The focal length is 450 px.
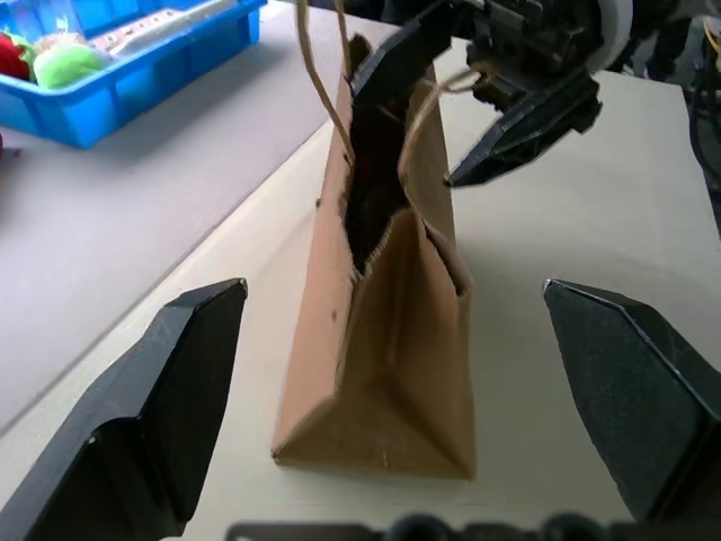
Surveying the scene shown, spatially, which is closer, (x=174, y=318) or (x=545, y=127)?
(x=174, y=318)

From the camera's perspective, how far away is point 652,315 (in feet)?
0.250

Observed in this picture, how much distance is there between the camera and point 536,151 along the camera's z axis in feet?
0.574

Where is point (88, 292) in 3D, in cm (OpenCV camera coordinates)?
(-17.5, 1.2, 29.2)

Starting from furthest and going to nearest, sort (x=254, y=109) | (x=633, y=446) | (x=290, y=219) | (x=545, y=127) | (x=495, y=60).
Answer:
1. (x=254, y=109)
2. (x=290, y=219)
3. (x=495, y=60)
4. (x=545, y=127)
5. (x=633, y=446)

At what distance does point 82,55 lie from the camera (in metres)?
0.413

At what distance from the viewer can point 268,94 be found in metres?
0.507

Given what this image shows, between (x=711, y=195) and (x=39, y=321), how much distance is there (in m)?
0.556

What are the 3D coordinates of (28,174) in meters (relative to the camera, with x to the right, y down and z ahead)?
(-0.276, -0.085, 0.376)

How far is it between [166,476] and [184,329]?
22 millimetres

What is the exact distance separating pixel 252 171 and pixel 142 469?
36.3 centimetres

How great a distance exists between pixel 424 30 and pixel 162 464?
0.203 m

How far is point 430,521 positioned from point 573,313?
0.057 meters

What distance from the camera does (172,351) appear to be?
68 mm

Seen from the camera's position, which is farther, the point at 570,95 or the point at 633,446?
the point at 570,95

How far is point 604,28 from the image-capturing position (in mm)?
174

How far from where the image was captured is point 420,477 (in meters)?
0.219

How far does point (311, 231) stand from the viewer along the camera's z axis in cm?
34.8

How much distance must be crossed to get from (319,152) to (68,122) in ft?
0.711

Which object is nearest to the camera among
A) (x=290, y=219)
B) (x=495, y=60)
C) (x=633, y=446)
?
(x=633, y=446)

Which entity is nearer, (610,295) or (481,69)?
(610,295)

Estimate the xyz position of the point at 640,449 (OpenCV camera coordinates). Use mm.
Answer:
(46, 28, 71)

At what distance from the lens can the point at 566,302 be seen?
0.315ft
